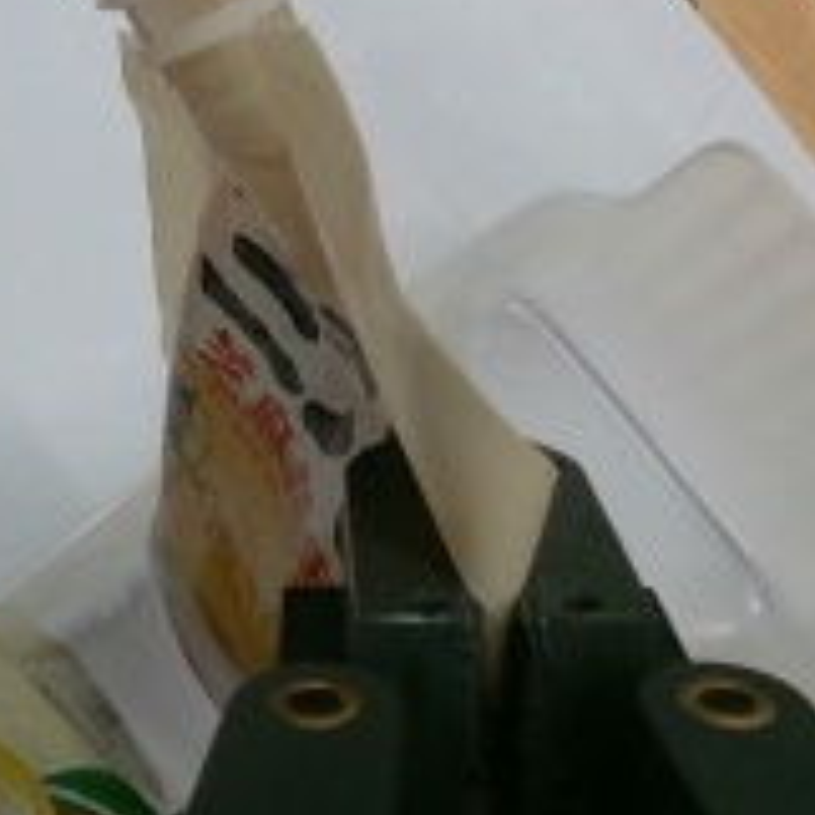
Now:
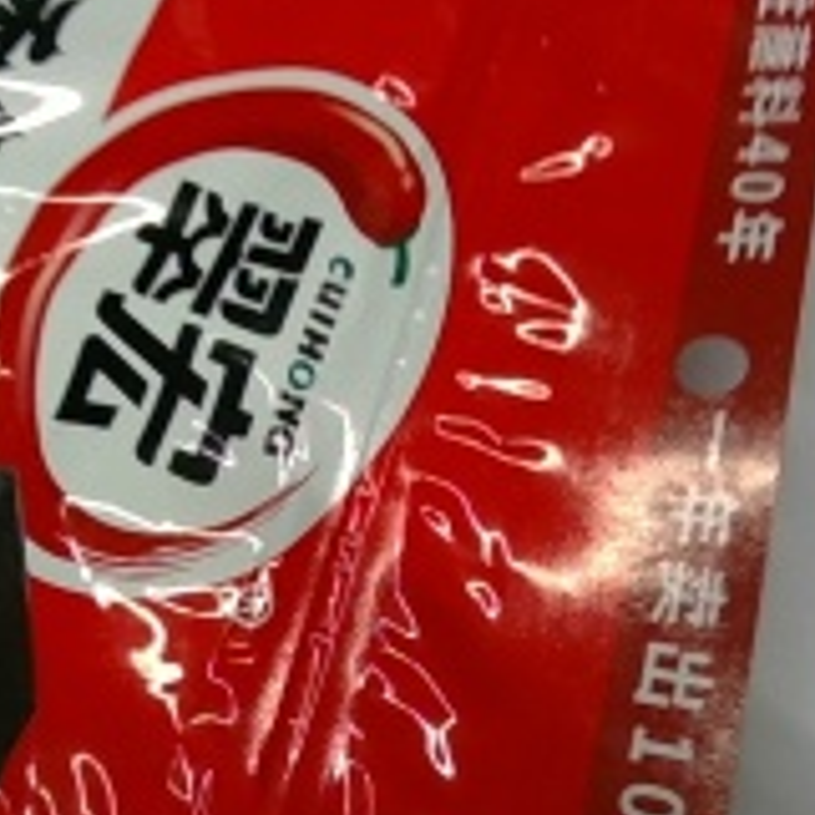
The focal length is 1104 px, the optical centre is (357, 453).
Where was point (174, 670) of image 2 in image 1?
out of view
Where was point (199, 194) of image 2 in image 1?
out of view
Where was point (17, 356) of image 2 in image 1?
out of view
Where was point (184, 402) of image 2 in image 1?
out of view
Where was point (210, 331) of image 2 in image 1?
out of view
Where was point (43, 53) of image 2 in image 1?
out of view
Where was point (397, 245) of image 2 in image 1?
out of view
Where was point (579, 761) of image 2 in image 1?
out of view
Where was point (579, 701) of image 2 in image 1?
out of view
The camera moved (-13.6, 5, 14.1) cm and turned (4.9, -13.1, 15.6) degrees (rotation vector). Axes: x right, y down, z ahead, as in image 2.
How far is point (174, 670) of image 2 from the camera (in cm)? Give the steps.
Same point in image 1: out of view, so can't triangulate
Depth ~ 12.7 cm
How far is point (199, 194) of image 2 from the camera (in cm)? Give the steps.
Same point in image 1: out of view, so can't triangulate
Depth ~ 15.7 cm
